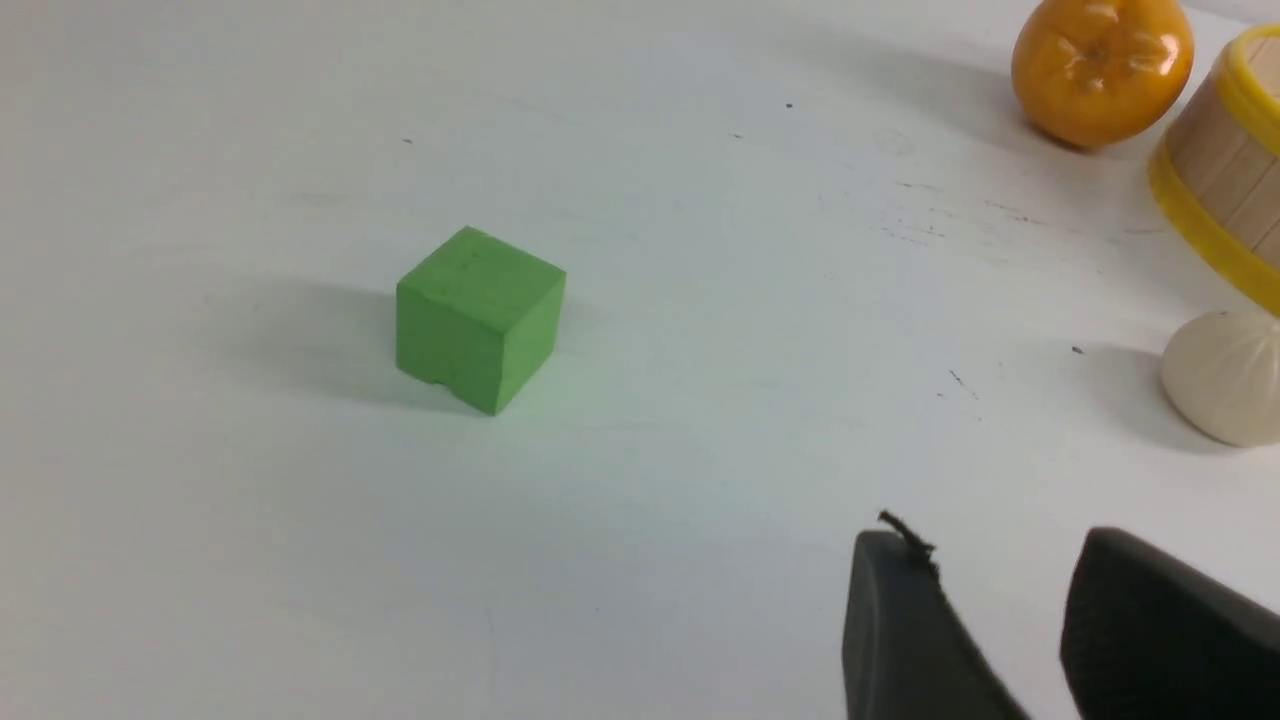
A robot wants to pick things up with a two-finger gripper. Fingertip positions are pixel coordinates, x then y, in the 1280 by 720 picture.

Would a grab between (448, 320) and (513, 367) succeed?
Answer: No

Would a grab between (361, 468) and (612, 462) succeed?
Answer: No

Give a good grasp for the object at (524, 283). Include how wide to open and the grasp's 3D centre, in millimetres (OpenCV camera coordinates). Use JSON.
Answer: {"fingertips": [[387, 286], [576, 409]], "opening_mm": 75, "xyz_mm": [-51, -8, 276]}

